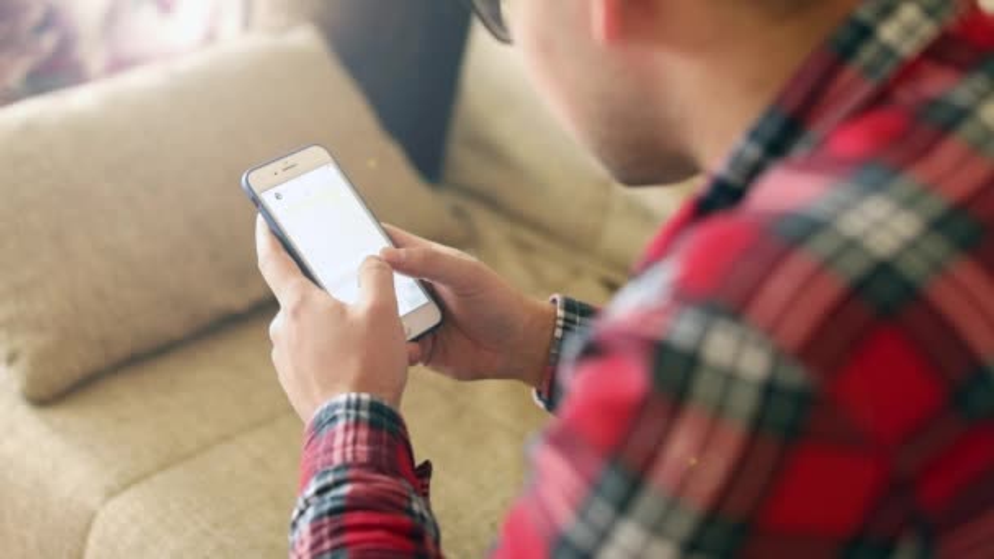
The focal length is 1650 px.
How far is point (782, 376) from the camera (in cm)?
61.5
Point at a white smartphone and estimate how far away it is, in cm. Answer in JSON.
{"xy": [331, 229], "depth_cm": 96.1}
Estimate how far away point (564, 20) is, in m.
0.722
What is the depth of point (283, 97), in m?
1.179
